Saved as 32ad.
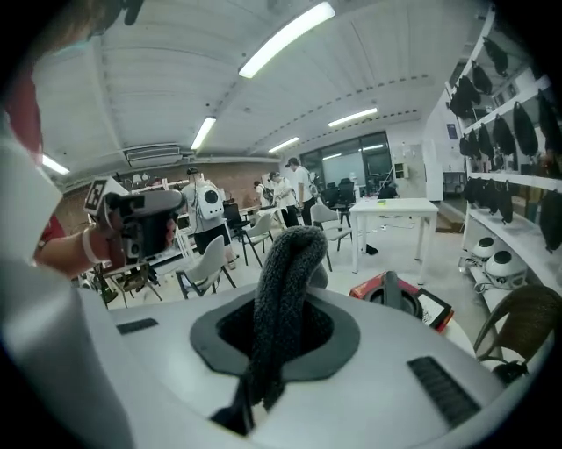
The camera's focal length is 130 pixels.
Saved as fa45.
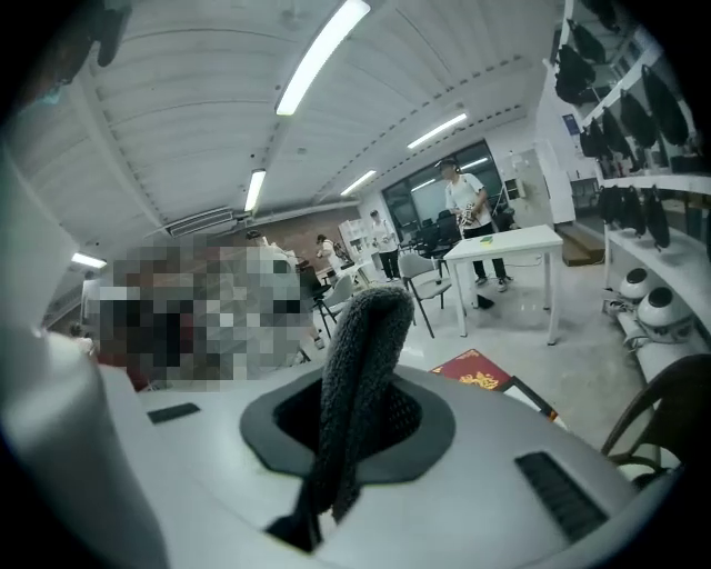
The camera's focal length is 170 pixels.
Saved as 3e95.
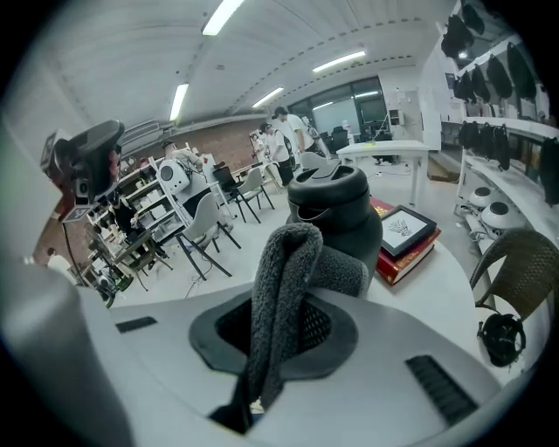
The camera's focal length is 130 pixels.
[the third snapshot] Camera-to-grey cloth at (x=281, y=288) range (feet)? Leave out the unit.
0.2
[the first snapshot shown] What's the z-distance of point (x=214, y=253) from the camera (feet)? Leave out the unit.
3.3
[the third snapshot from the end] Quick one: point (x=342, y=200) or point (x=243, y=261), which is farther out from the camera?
point (x=342, y=200)
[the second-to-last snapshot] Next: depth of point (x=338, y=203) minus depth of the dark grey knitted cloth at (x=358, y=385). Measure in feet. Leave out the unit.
16.8
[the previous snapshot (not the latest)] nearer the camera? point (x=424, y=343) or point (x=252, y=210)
point (x=424, y=343)
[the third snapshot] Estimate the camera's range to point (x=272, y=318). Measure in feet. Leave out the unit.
0.2
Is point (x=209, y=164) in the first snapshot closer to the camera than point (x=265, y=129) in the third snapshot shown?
no
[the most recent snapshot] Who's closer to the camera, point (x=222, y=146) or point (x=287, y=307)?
point (x=287, y=307)
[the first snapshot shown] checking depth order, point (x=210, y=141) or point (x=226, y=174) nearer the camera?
point (x=210, y=141)
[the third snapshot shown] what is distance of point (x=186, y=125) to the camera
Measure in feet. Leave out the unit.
9.6
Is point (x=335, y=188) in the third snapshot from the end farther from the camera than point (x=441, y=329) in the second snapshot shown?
yes
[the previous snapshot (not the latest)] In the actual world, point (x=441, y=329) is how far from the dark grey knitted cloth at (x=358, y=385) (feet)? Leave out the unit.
5.9
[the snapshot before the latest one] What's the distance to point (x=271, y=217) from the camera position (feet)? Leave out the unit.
12.9
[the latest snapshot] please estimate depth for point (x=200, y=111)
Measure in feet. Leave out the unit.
9.5
